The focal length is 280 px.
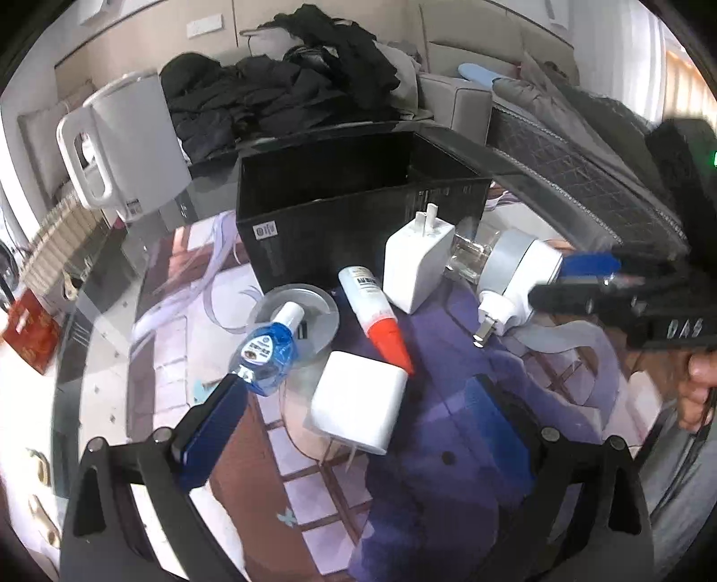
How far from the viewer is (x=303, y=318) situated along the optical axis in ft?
0.537

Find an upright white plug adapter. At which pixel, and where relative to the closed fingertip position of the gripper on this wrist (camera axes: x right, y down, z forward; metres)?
[419,264], offset (0.034, -0.053, 0.017)

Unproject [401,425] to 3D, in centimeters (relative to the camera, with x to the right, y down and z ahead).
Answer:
(2.5, 7.0, 13.8)

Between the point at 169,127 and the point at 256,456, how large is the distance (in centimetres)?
45.7

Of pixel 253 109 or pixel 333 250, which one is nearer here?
pixel 333 250

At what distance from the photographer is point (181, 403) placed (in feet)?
0.468

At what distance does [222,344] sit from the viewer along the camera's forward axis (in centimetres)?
17.2

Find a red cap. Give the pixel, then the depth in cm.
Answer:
[390, 344], 15.2 cm

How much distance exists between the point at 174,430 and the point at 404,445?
4.40 inches

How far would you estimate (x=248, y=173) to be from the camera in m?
0.213

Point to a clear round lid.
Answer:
(322,322)

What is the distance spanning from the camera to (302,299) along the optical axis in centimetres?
17.5

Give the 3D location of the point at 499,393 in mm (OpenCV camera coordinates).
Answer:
(54, 36, 90)

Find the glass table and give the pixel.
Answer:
(107, 286)

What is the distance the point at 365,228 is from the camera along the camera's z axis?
170 millimetres

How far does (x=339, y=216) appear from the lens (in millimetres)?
157

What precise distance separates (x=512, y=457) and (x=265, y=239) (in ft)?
0.513

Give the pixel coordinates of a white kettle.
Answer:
(125, 143)

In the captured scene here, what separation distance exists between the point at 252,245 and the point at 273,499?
0.143 meters

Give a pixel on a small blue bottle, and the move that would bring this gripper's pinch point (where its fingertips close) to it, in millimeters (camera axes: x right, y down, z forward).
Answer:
[265,353], offset (-45, -7, -3)

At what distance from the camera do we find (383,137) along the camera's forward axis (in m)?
0.233

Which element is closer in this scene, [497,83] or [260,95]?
[260,95]

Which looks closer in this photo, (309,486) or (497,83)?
(309,486)
